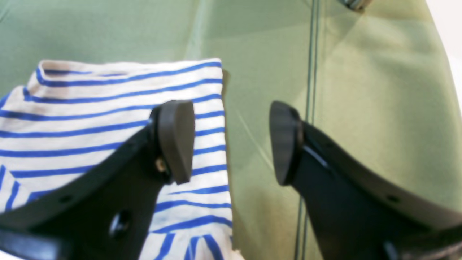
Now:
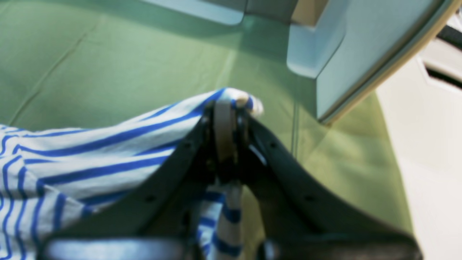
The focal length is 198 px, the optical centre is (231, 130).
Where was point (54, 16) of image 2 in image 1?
out of view
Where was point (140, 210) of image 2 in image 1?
on the gripper
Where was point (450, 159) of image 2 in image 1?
out of view
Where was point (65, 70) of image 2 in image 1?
out of view
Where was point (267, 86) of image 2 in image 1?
out of view
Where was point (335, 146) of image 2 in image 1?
[369, 34]
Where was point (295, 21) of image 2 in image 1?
out of view
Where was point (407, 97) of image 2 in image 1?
out of view
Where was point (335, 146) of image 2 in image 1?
[369, 35]
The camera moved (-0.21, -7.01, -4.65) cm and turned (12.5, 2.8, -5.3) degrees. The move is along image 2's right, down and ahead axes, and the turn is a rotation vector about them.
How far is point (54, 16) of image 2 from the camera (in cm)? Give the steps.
Match in image 1: out of view, so can't triangulate
Depth ≈ 36.0 cm
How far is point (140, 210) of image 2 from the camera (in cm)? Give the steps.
Match in image 1: it moves with the camera, so can't triangulate
Depth ≈ 5.4 cm
